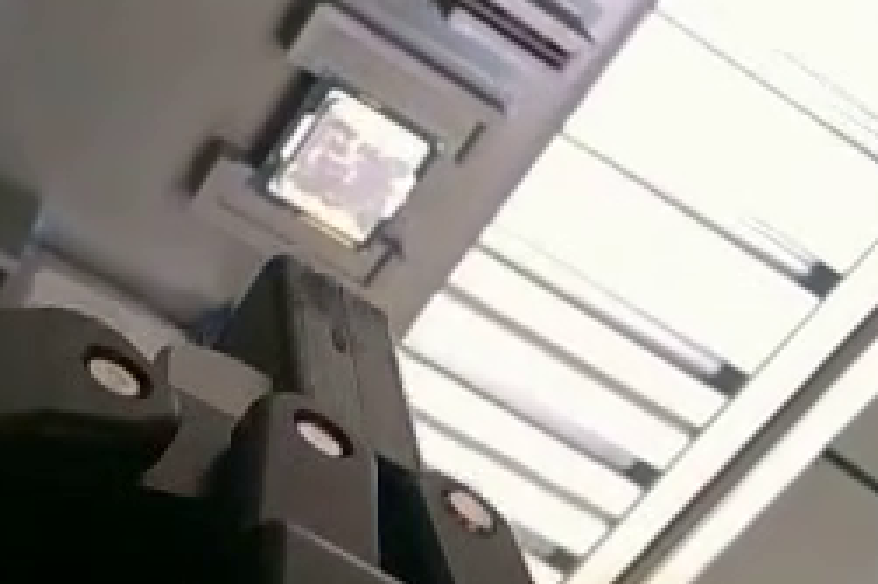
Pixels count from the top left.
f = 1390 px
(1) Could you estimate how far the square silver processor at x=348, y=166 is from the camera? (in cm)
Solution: It's about 35.2 centimeters away.
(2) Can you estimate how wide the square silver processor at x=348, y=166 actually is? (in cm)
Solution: Around 3.4 centimeters, I'd say.
